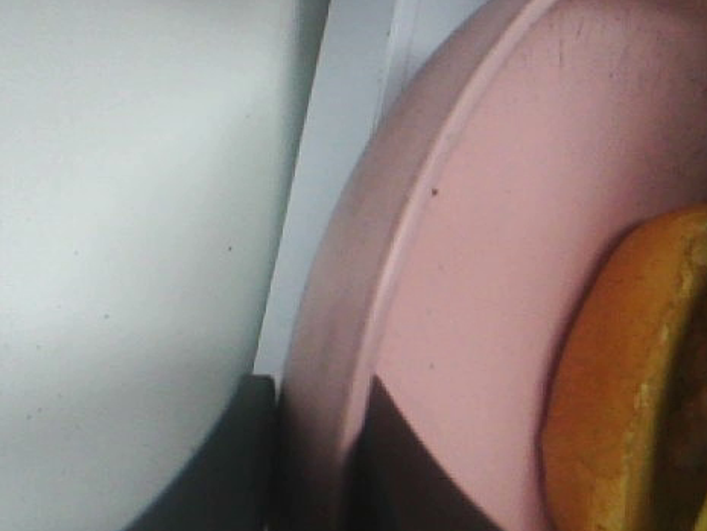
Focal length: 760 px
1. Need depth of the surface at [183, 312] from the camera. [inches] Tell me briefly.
In camera coordinates, the surface at [183, 312] has a depth of 8.4 in.
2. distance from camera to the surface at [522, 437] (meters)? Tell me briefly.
The range from the camera to the surface at [522, 437] is 0.176 m.
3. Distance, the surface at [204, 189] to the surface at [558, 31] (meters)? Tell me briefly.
As the crow flies, the surface at [204, 189] to the surface at [558, 31] is 0.107 m.
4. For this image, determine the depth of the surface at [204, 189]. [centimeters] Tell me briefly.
From the lens, the surface at [204, 189] is about 21.6 cm away.
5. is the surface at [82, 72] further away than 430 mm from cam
no
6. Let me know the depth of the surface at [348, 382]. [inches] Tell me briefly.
From where the picture was taken, the surface at [348, 382] is about 3.9 in away.
